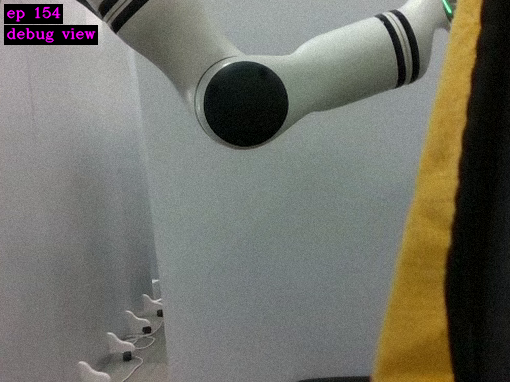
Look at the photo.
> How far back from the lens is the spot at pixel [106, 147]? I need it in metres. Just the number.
3.22
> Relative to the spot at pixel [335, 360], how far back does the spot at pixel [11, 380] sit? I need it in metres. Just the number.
1.55
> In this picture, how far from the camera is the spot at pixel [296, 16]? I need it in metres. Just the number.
0.72
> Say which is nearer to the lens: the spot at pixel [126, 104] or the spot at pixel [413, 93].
spot at pixel [413, 93]
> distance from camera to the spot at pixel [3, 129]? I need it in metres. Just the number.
2.37
